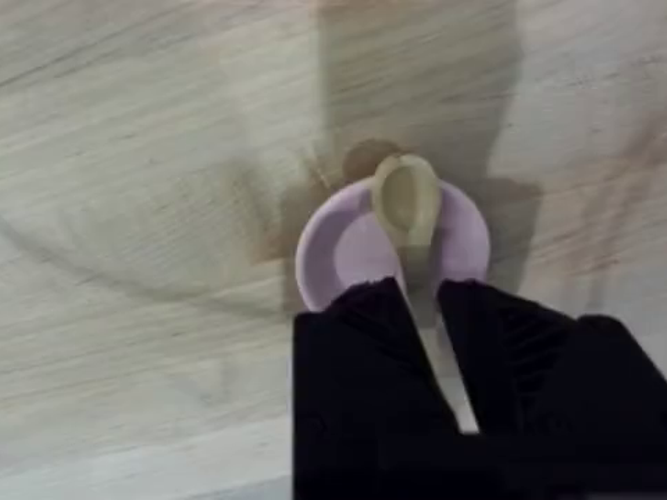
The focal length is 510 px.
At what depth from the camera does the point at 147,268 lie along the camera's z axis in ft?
0.688

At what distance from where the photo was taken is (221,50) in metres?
0.173

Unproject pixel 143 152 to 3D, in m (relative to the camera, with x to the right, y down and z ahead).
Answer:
(-0.071, -0.037, 0.186)

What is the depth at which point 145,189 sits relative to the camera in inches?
7.61

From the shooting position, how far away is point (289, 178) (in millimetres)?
197

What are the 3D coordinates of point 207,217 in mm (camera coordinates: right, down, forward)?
(-51, -13, 201)

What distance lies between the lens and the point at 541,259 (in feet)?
0.743

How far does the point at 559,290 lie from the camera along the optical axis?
0.773 feet

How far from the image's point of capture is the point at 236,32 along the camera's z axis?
171 millimetres

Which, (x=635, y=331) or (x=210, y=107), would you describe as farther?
(x=635, y=331)

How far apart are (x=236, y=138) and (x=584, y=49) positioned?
0.421 ft

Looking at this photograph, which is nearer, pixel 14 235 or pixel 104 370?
pixel 14 235

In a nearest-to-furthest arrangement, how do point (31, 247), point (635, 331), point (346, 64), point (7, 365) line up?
point (346, 64) → point (31, 247) → point (7, 365) → point (635, 331)

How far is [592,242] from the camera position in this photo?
225mm

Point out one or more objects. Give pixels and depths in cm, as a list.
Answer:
- pink plate [342, 250]: 20.8 cm
- spoon [410, 209]: 20.7 cm

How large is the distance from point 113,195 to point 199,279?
4.9cm

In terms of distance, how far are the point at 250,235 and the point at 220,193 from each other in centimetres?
2.2
